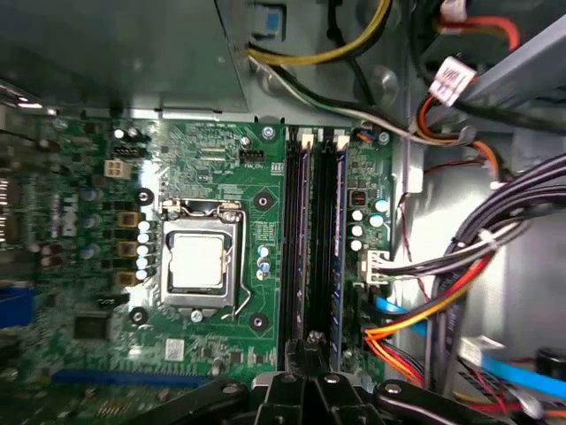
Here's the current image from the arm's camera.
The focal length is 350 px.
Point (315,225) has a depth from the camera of 8.5 inches.
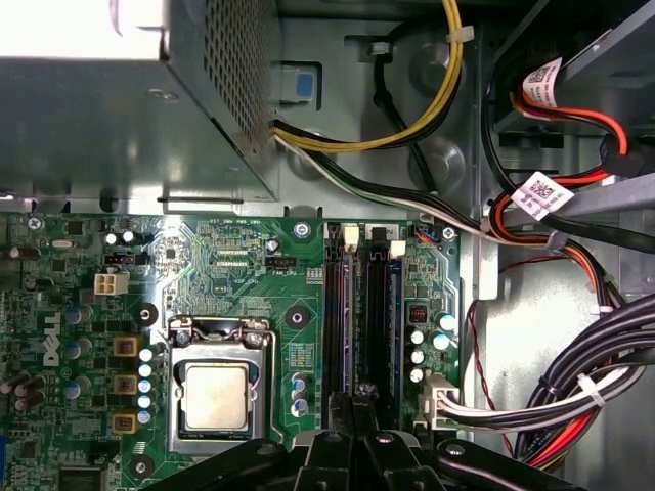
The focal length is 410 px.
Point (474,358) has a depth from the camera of 8.3 inches.
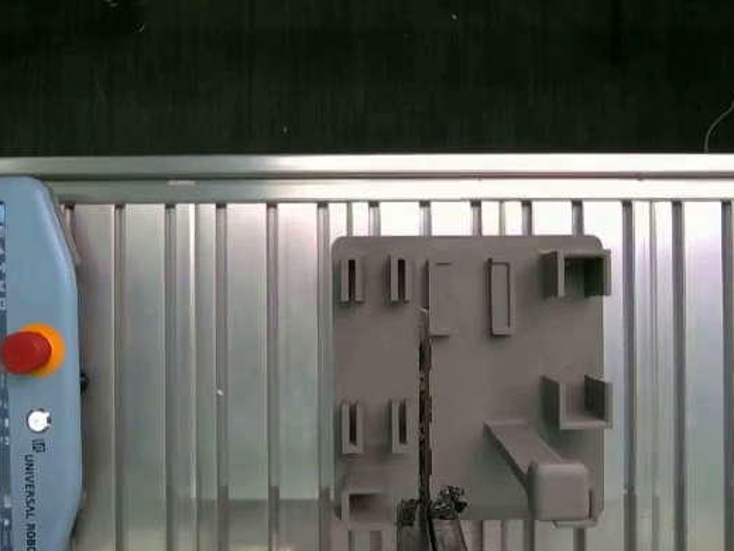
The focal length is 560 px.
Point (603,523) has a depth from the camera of 16.6 inches.
